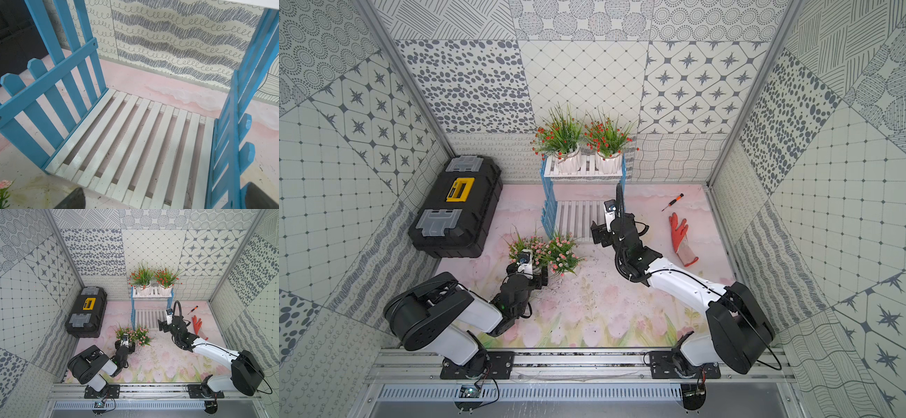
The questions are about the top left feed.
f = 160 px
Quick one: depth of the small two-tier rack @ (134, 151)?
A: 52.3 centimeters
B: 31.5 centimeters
B
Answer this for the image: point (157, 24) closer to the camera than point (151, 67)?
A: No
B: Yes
B
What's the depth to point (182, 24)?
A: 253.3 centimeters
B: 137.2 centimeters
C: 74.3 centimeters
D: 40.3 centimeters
D
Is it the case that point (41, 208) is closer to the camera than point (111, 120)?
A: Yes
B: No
A
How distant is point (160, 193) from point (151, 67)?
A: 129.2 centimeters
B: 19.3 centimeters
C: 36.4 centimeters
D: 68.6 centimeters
C
